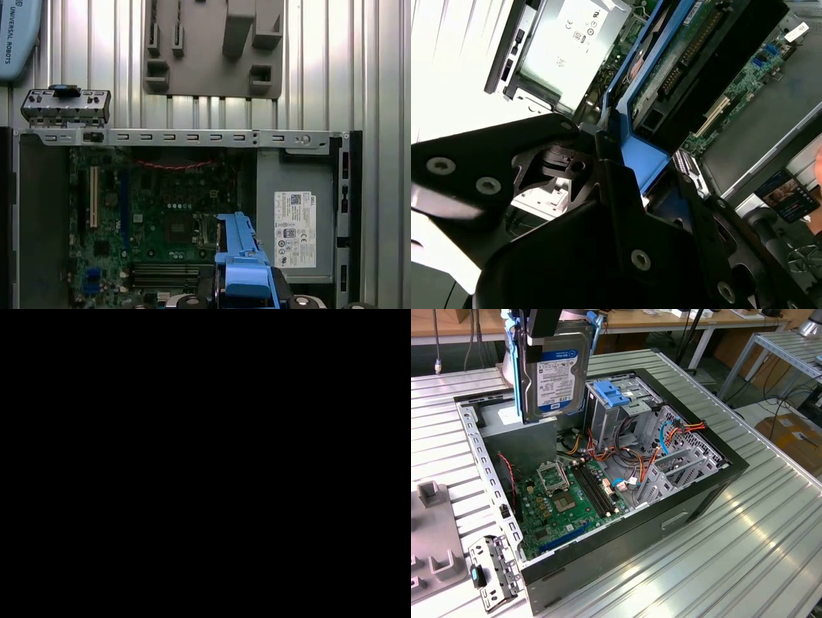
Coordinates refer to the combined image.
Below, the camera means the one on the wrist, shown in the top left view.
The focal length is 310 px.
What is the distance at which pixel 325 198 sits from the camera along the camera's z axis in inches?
12.03

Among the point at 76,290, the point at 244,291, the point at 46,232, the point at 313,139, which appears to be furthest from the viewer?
the point at 76,290

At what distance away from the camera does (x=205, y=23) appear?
464mm

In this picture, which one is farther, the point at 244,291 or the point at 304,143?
the point at 304,143

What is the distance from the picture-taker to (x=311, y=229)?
1.003 feet

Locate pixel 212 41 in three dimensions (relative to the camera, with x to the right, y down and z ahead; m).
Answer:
(0.011, -0.169, 0.464)

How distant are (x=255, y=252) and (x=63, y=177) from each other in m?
0.36

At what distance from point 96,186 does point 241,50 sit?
0.934 ft

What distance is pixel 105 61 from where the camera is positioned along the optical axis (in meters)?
0.48

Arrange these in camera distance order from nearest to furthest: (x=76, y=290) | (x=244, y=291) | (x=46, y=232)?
(x=244, y=291) < (x=46, y=232) < (x=76, y=290)

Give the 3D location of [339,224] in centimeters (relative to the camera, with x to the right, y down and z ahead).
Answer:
(13.2, 6.9, 29.6)

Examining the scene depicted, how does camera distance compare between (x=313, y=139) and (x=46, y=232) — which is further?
(x=46, y=232)

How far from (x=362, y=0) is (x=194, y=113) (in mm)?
317

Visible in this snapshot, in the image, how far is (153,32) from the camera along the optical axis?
447 mm

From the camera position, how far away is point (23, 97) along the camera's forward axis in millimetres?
477

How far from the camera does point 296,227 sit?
12.06 inches

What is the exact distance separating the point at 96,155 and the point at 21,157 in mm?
146

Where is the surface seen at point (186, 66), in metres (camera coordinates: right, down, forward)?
(-0.027, -0.132, 0.465)

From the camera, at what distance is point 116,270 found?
451mm

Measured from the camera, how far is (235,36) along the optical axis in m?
0.39

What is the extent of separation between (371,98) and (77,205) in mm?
471

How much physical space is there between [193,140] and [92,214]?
9.04 inches

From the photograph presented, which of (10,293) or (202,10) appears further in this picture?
(202,10)
